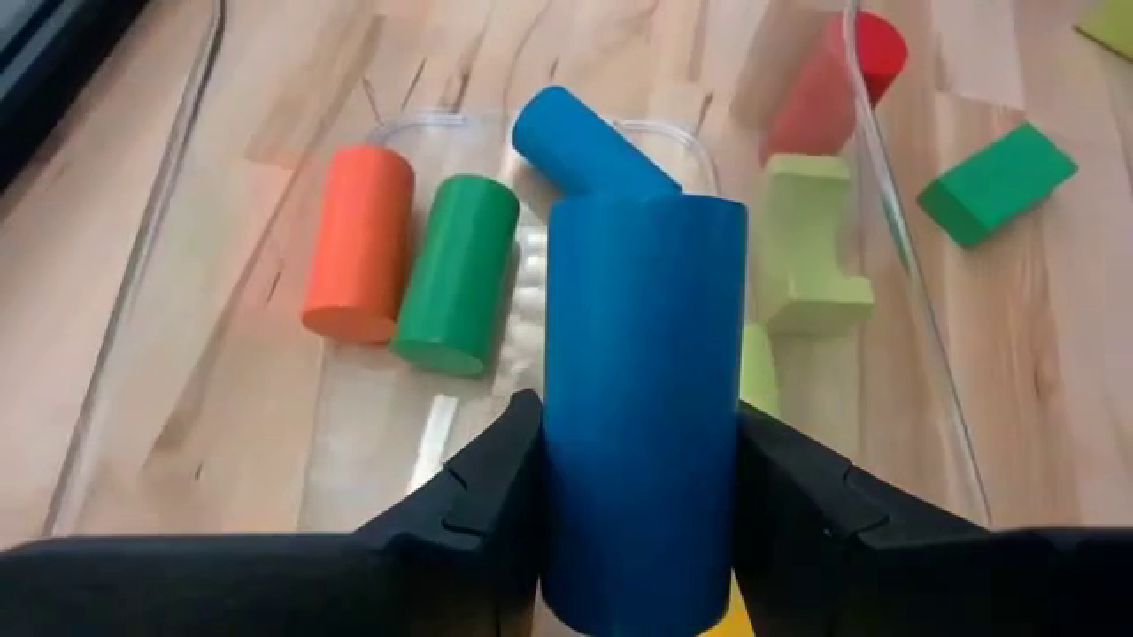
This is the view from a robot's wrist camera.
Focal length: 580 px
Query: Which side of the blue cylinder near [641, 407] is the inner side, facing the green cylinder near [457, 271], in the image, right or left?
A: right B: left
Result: B
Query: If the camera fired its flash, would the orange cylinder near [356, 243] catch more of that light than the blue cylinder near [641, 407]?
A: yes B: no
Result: B
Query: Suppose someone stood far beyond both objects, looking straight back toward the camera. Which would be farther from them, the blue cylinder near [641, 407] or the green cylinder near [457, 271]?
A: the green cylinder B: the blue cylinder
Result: B
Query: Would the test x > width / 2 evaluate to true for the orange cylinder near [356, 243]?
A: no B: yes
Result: A
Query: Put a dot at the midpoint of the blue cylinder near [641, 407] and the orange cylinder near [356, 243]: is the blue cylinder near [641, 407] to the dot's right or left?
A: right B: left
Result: A
